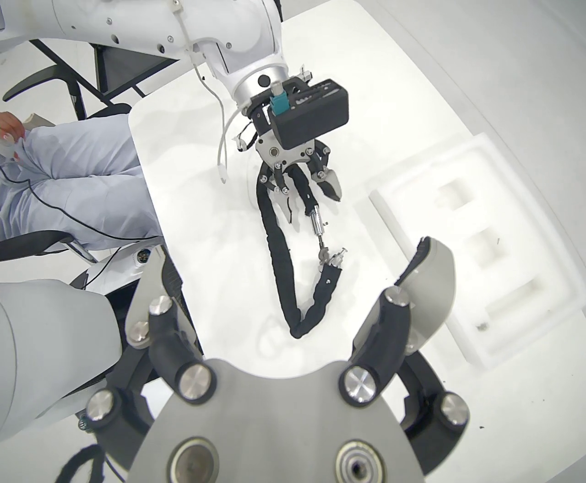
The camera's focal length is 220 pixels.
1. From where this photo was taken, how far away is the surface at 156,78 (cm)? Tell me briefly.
Around 131.3cm.
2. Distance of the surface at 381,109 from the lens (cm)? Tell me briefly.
The surface at 381,109 sits about 41.1cm away.
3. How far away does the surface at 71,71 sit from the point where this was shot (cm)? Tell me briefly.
60.9cm from the camera.
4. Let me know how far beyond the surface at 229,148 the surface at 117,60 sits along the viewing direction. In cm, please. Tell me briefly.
37.1cm.
